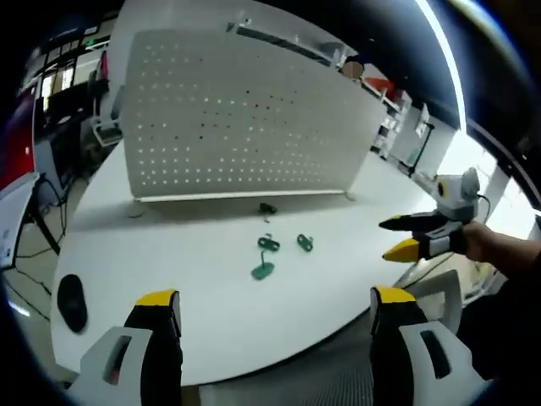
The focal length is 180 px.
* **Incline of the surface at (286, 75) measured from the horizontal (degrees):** 90 deg
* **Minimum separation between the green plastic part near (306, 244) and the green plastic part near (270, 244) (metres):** 0.05 meters
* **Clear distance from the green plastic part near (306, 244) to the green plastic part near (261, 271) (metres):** 0.09 meters
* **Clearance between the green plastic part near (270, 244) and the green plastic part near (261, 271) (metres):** 0.03 meters
